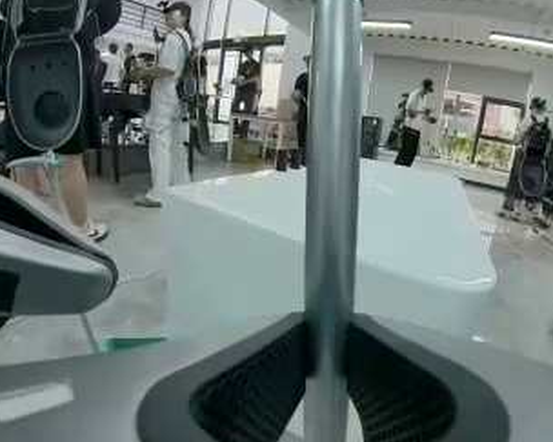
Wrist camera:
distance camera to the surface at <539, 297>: 46.3 in
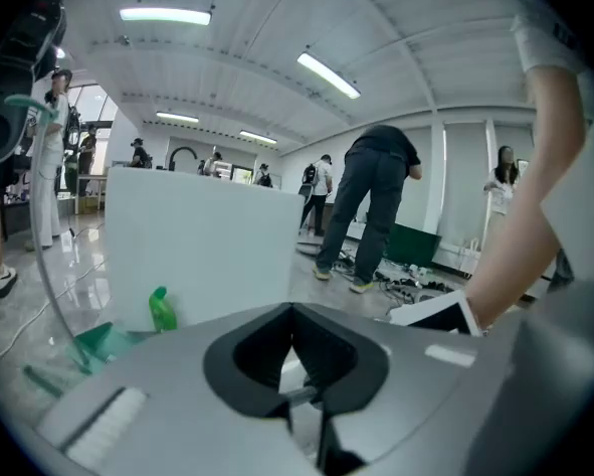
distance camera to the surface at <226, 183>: 17.6 in
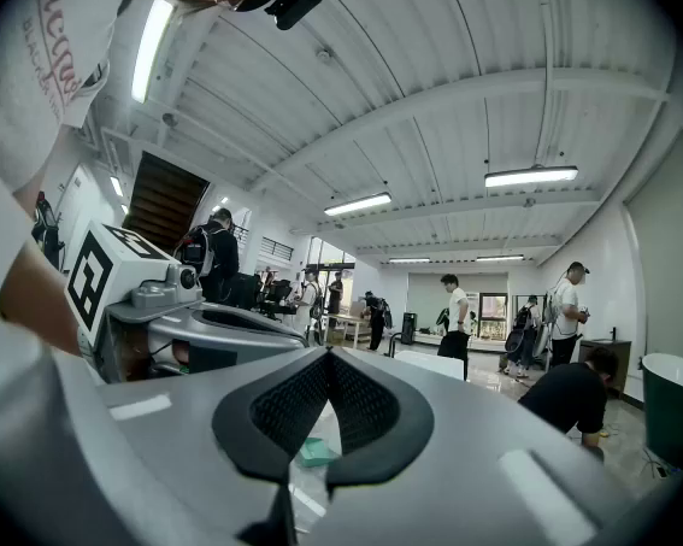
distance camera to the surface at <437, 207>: 110.4 in
